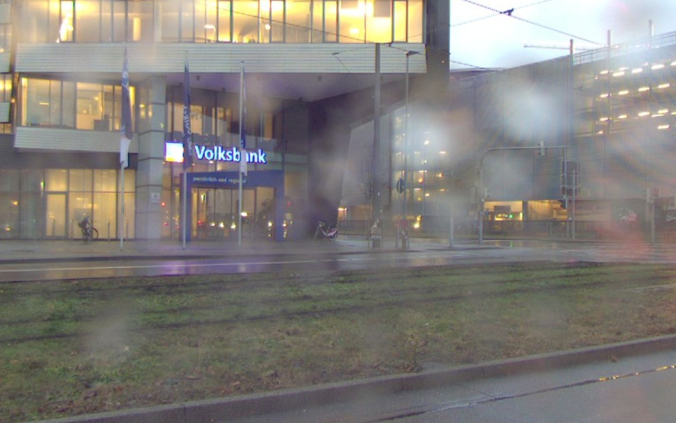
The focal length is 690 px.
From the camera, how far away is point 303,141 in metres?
44.2

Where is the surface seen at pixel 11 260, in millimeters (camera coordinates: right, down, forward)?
(-8745, 1243, 17685)

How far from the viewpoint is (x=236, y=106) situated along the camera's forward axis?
87.3 ft

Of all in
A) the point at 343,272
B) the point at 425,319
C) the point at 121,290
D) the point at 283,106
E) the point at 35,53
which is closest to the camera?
the point at 425,319

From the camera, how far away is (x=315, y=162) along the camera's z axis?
43.0 meters

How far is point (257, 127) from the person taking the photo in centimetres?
4627

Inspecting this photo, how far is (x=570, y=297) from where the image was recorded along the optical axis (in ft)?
39.4

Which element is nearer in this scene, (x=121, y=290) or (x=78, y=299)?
(x=78, y=299)

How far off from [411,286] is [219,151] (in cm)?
2760

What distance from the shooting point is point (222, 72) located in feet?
117

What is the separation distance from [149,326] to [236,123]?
19.1 meters

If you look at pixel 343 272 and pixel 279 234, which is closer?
pixel 343 272

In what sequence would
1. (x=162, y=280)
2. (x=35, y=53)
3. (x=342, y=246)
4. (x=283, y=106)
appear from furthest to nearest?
(x=283, y=106)
(x=35, y=53)
(x=342, y=246)
(x=162, y=280)

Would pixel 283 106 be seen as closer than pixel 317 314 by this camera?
No

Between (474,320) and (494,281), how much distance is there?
19.6 ft

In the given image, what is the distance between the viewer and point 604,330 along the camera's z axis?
8.36 meters

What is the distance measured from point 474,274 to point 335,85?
25065 mm

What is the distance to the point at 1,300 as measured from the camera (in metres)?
10.0

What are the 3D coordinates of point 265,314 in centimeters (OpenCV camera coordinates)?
(-98, 132, 913)

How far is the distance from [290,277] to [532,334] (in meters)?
7.73

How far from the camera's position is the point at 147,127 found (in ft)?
116

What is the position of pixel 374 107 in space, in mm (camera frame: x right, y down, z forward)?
(1601, -4523, 31413)

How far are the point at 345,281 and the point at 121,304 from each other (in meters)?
5.38
